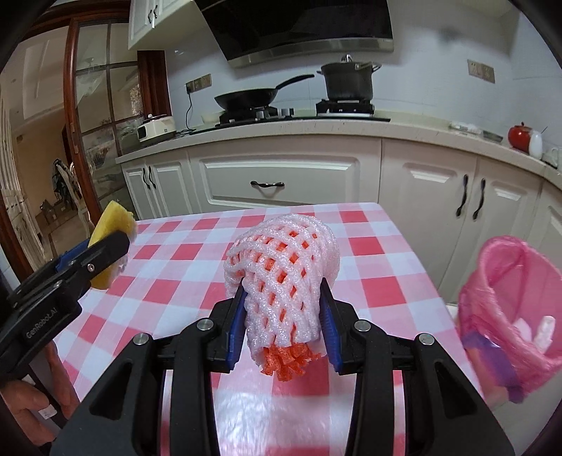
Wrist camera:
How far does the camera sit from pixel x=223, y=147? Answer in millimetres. Depth: 721 mm.
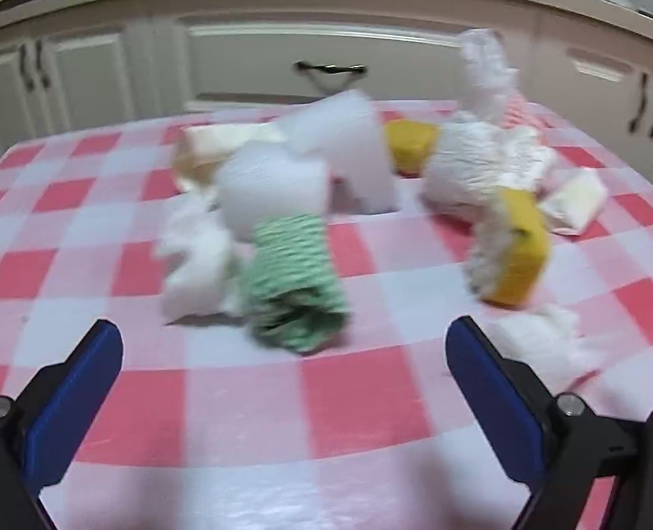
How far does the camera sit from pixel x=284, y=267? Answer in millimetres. Depth: 185 mm.
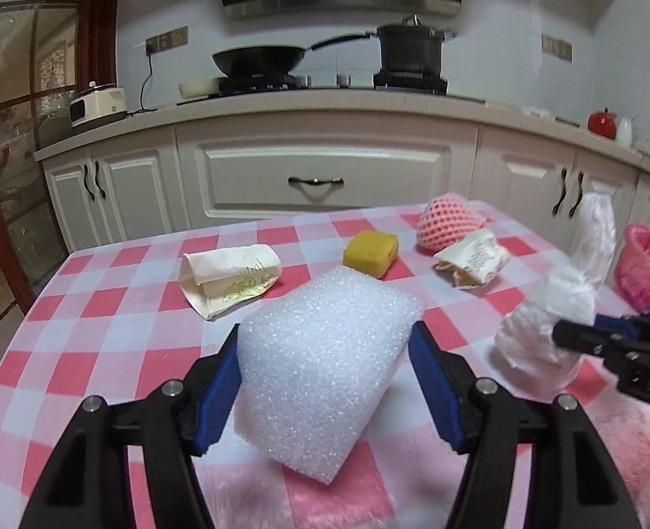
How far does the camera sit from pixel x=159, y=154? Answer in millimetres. Depth: 684 mm.
